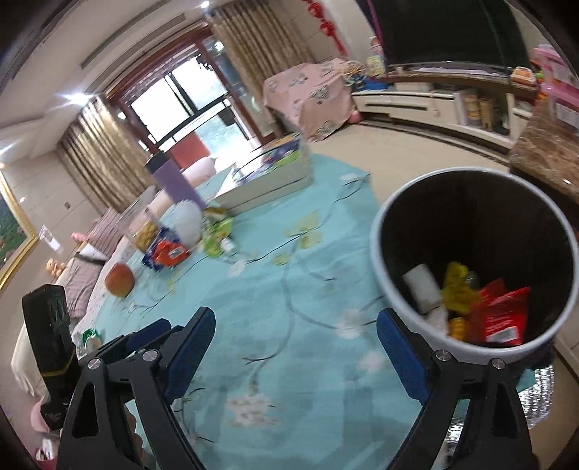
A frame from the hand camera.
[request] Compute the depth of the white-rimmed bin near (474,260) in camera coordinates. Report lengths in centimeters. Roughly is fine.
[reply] Around 21 centimeters
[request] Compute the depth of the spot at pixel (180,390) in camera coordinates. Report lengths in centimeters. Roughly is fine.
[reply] Around 6 centimeters
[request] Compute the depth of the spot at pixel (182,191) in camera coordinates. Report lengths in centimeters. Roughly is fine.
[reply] Around 45 centimeters
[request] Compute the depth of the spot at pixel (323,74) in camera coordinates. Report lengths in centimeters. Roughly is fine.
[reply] Around 164 centimeters
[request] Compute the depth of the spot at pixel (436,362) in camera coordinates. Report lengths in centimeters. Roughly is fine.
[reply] Around 6 centimeters
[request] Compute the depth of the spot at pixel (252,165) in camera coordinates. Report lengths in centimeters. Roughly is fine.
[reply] Around 42 centimeters
